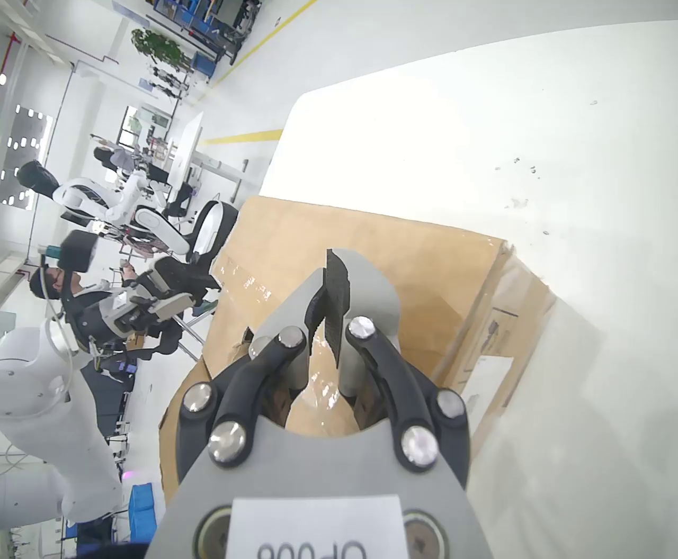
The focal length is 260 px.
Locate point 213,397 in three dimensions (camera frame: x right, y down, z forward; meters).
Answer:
(-0.032, 0.035, 0.069)

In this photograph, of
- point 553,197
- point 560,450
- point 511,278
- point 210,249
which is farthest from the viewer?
point 210,249

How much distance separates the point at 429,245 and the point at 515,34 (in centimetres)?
130.8

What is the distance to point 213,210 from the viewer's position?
2194 millimetres

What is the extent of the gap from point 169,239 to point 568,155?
2356 millimetres

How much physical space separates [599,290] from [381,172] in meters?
0.29

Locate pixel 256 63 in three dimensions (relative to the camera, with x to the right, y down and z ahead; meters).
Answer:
(-0.974, -2.724, 3.219)

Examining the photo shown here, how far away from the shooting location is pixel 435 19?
115.1 cm

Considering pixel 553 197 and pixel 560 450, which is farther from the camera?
pixel 553 197

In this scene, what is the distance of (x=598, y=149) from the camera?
19.3 centimetres

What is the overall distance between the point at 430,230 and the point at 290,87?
2.72 m

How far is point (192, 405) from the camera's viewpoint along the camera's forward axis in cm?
6.6

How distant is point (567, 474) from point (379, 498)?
23.8cm

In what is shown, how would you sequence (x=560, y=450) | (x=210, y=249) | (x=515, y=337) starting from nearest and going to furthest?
(x=515, y=337) < (x=560, y=450) < (x=210, y=249)

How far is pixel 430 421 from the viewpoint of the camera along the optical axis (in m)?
0.06

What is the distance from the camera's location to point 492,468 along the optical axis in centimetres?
21.1

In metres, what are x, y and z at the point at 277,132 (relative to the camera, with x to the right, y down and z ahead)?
(-0.469, -1.221, 2.234)

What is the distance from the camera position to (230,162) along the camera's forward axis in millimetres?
3095

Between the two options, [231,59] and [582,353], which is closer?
[582,353]

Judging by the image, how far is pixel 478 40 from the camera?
3.158ft

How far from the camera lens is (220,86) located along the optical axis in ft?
14.76

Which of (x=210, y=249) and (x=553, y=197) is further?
(x=210, y=249)

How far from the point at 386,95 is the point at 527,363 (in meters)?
0.43
